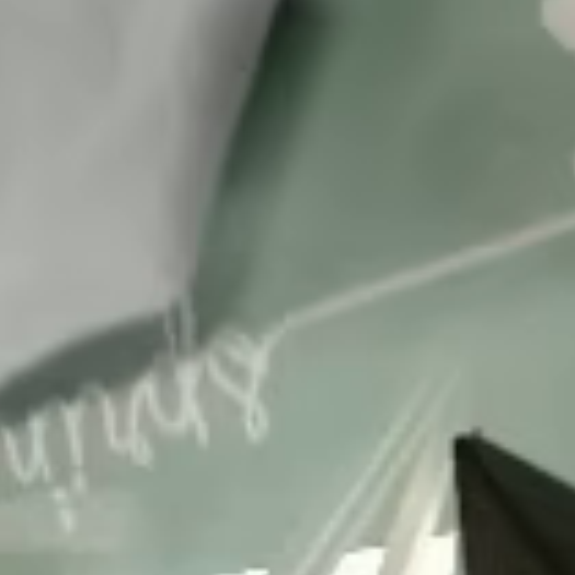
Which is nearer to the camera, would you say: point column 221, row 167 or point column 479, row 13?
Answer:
Point column 479, row 13 is in front.
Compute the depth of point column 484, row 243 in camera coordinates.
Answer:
Roughly 20.0 centimetres.
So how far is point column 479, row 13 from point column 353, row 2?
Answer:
My estimate is 2.0 centimetres.
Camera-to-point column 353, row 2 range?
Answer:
It's 19.0 centimetres away.
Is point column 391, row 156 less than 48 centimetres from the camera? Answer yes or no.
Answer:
yes
